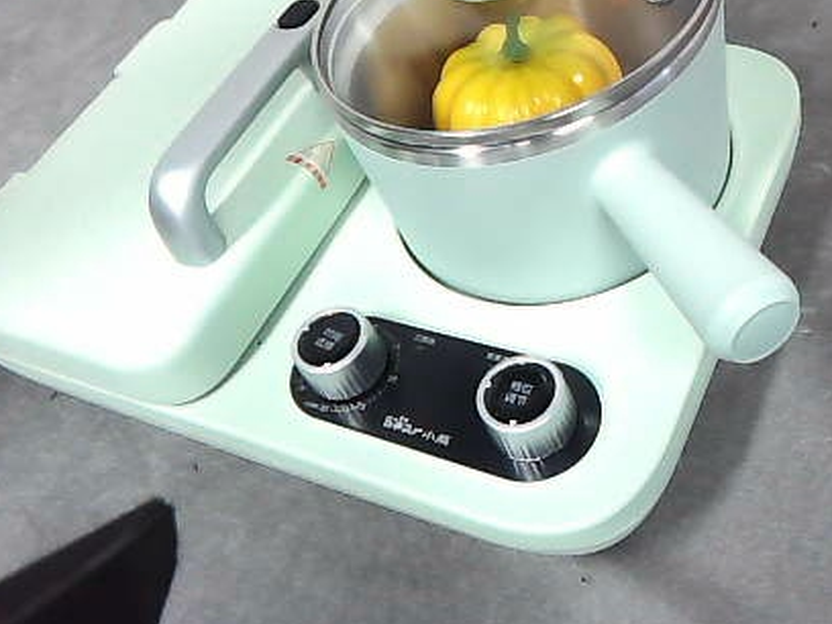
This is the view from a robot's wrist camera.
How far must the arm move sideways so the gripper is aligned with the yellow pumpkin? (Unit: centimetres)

0.7 cm to the right

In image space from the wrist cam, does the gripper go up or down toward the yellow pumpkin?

Up

